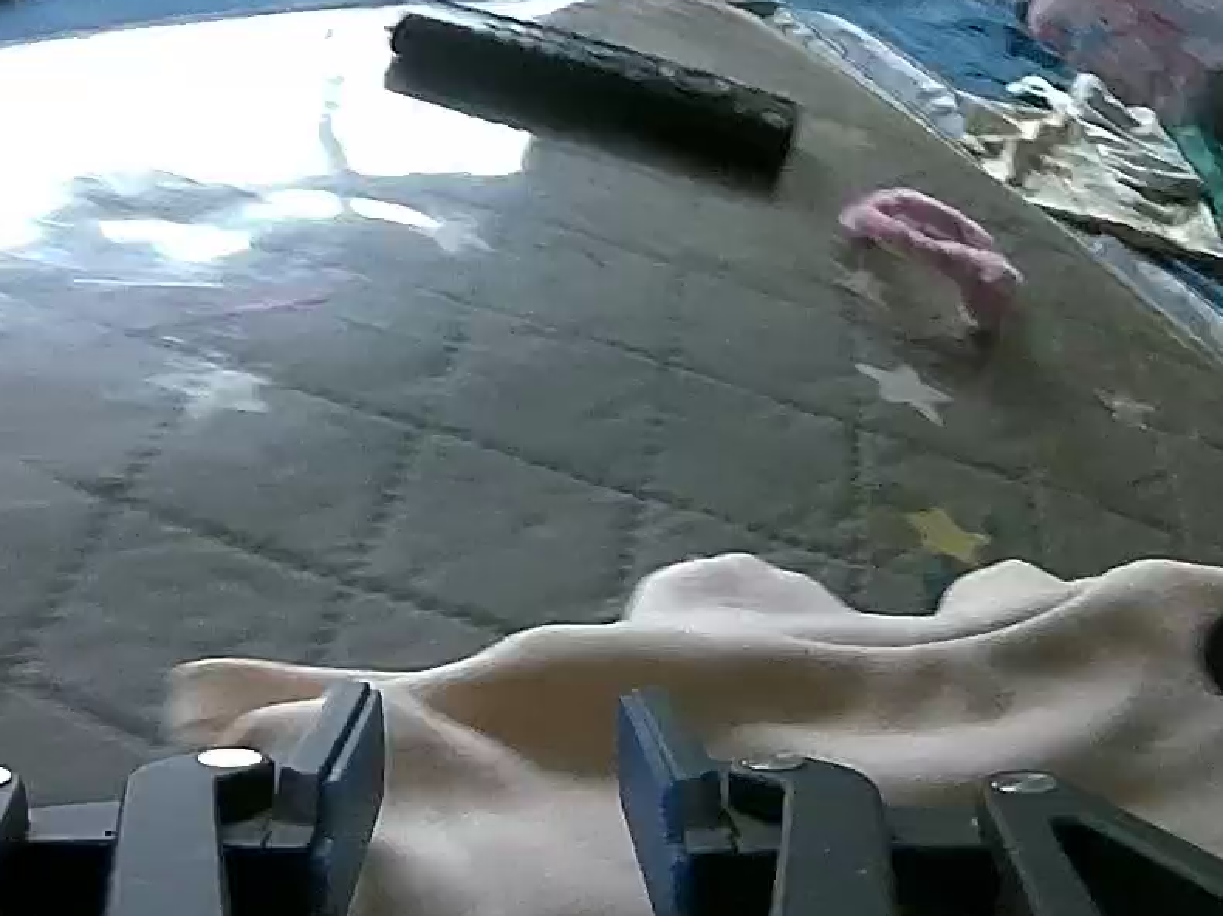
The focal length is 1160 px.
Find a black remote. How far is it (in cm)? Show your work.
Location: (542, 75)
Edges: (392, 37), (792, 137)
Size in pixels = √((792 - 392)² + (137 - 37)²) = 412 px
Actual size ≈ 16.2 cm
Depth = focal length · actual size / size in pixels = 1160 · 16.2 / 412 = 45.6 cm
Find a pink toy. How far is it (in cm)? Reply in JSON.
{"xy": [903, 222], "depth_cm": 40.4}
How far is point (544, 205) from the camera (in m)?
0.38
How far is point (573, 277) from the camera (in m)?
0.35
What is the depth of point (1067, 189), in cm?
125.9
